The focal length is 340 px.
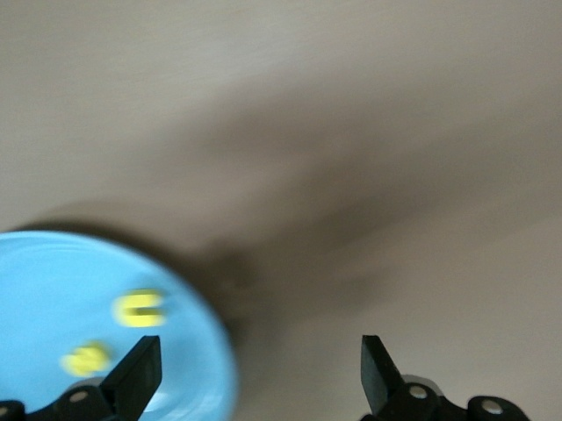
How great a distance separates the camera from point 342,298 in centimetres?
22.4

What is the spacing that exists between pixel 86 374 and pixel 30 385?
1.62 inches

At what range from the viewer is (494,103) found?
0.186 m

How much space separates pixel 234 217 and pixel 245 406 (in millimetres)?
151

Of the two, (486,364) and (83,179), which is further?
(486,364)

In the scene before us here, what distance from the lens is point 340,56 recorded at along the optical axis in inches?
6.87

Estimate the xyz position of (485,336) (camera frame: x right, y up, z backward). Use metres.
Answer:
(0.144, -0.087, -0.241)

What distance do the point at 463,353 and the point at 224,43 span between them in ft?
0.847

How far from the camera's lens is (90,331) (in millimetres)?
216

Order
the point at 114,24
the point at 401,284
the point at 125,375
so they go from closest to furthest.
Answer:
the point at 125,375
the point at 114,24
the point at 401,284

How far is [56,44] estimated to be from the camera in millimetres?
166

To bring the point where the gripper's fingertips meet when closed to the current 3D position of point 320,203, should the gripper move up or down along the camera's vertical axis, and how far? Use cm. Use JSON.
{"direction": "up", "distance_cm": 6.8}

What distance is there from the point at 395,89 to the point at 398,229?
0.269ft

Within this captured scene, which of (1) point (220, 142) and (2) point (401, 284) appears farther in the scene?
(2) point (401, 284)

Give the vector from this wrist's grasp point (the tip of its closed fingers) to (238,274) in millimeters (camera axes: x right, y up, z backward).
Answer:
(-18, 24, -49)

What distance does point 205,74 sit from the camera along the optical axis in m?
0.174

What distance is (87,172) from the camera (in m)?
0.187

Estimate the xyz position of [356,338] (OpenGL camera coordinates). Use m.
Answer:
(0.051, -0.086, -0.236)

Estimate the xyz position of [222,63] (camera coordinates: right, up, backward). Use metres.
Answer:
(-0.031, 0.077, -0.173)

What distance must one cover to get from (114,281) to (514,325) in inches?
10.64

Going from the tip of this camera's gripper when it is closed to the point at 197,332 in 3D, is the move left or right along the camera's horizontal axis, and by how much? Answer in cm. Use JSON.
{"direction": "left", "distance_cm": 4.4}

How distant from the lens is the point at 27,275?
200 mm

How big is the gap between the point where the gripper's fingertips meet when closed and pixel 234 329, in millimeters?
69

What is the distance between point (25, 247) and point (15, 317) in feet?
0.185

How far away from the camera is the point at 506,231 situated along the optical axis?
0.214 m

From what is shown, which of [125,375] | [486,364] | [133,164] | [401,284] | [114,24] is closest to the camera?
[125,375]
